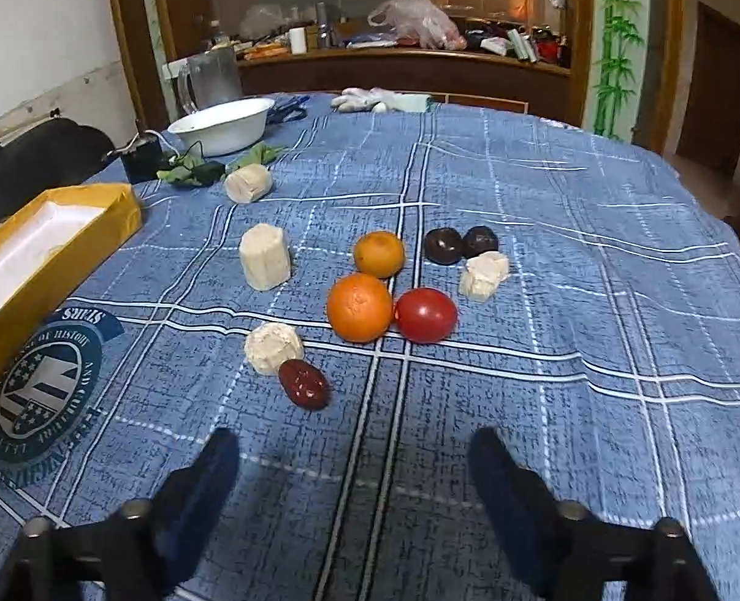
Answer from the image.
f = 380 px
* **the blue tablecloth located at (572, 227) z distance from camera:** 29.1 cm
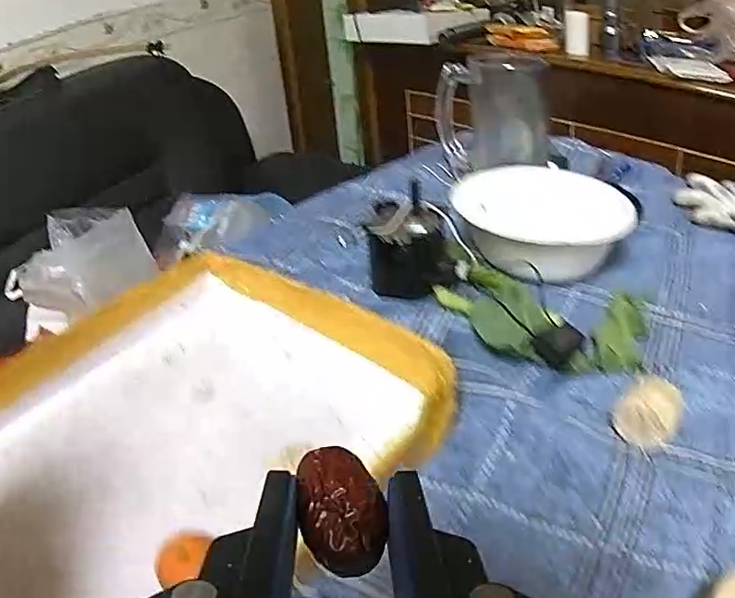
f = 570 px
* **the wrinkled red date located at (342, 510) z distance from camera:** 10.6 cm
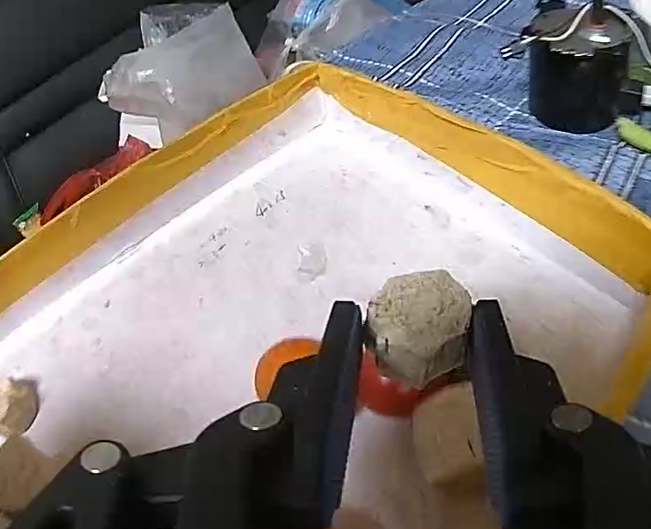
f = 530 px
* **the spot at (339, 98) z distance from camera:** 28.5 cm
